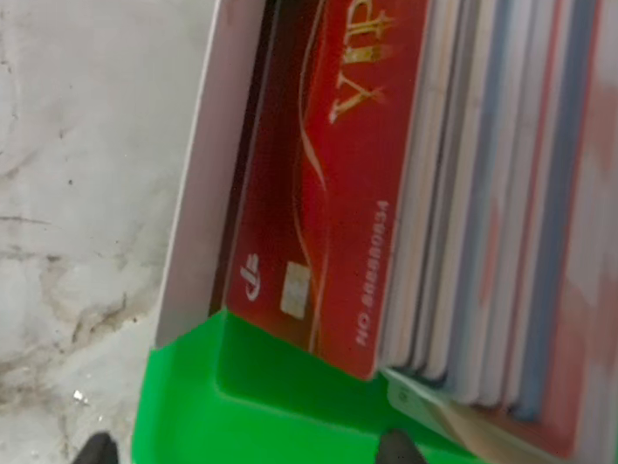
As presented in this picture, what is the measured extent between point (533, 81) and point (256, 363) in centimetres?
9.6

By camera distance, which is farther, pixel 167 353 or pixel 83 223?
pixel 83 223

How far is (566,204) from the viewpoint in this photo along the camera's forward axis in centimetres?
12.1

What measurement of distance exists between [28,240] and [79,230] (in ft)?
0.051

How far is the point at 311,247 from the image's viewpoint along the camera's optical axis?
0.134 m

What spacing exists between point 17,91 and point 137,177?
0.147 ft

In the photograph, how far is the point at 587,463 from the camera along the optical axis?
12.4cm

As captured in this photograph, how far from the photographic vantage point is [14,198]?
16.5 cm

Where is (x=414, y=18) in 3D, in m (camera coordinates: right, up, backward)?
(0.021, 0.041, -0.118)

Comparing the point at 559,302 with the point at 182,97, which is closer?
the point at 559,302

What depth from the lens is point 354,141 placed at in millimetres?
126

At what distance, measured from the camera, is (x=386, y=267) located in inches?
4.66

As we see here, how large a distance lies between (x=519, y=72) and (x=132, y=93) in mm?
104

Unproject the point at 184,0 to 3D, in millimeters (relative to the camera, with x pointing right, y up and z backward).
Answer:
(-37, 64, -163)

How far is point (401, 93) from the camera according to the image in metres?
0.119

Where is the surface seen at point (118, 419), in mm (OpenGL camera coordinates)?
(-53, -47, -167)

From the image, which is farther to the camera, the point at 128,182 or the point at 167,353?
the point at 128,182

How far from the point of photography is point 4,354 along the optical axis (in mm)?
167

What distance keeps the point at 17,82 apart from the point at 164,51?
45 mm

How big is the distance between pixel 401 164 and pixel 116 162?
8.8cm

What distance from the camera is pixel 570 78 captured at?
0.394 ft
